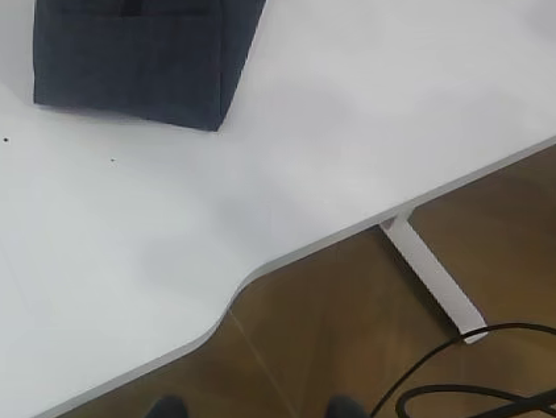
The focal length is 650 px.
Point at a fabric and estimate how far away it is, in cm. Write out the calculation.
Position in the image: (153, 49)
Edge pixels: (33, 54), (247, 54)
Size in pixels = 247 - 33 = 214 px
Physical size ≈ 12.1 cm
Depth = focal length · physical size / size in pixels = 650 · 12.1 / 214 = 36.8 cm
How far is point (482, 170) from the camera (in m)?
0.47
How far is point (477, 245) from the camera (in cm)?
127.2
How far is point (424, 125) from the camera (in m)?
0.48
